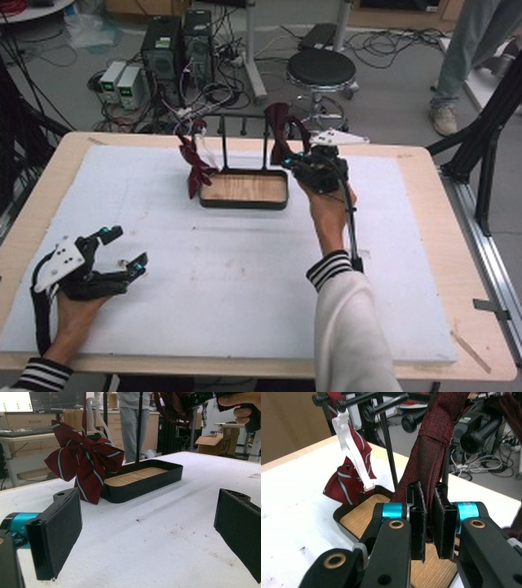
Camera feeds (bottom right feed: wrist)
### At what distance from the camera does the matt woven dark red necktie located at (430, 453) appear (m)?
The camera is 0.090 m from the matt woven dark red necktie located at (430, 453).

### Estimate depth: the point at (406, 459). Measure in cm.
46.8 cm.

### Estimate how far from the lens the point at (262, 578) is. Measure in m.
Maybe 0.253 m.

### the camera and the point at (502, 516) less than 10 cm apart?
no

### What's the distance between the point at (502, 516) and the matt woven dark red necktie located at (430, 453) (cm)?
That's roughly 26.1 cm.

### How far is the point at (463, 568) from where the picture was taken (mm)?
That's 68 mm.

